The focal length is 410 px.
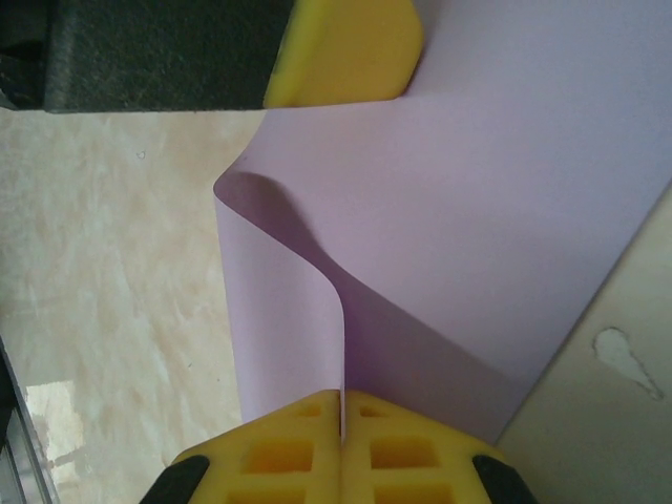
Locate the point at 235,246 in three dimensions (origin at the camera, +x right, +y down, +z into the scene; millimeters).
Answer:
(-30, -3, 123)

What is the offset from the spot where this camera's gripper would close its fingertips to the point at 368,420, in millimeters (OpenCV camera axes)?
(5, -5, -18)

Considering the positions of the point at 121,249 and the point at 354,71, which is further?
the point at 121,249

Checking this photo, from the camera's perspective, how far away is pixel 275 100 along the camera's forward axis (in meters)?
0.07

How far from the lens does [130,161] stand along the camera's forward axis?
18.3cm

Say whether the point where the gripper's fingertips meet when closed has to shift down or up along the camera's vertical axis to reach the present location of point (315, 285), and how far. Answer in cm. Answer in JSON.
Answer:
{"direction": "up", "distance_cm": 2.8}

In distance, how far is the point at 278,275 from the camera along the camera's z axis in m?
0.11

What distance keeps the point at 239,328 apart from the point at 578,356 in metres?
0.09

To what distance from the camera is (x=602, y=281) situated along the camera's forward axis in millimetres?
68

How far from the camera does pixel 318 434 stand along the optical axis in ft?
0.23

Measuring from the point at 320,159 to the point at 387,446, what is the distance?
0.229 feet

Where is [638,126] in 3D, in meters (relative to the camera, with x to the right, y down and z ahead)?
(0.049, -0.021, 0.067)

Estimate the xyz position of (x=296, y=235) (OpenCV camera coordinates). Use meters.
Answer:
(-0.011, -0.006, 0.111)

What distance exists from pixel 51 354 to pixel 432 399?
22.9 cm

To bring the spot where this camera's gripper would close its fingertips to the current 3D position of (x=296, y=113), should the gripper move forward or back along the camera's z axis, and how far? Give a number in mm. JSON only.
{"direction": "forward", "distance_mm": 21}

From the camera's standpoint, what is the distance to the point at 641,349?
0.06 metres

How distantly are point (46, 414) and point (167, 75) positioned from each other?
0.788 feet

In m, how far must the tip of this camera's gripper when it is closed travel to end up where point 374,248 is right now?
0.04

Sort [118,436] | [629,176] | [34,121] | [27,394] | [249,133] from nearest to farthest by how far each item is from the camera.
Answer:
[629,176] < [249,133] < [118,436] < [27,394] < [34,121]

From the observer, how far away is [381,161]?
9.6 centimetres

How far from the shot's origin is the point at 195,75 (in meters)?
0.07

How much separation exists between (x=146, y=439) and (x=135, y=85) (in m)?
0.14

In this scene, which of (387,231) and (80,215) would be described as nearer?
(387,231)

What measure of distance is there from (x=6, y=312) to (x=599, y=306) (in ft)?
1.17

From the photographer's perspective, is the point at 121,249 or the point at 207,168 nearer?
the point at 207,168

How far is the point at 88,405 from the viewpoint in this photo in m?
0.19

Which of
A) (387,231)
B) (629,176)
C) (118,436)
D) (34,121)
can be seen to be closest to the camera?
(629,176)
